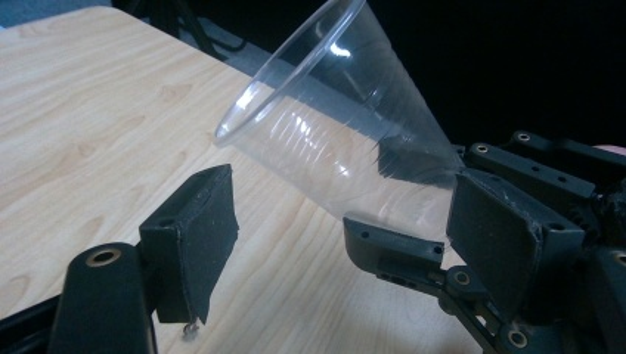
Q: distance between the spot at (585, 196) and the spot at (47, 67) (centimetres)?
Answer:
roughly 42 centimetres
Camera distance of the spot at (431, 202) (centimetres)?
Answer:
roughly 12 centimetres
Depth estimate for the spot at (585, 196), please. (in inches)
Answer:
roughly 5 inches
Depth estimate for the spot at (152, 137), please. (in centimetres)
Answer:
roughly 28 centimetres
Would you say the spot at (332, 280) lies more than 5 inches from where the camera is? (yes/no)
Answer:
yes
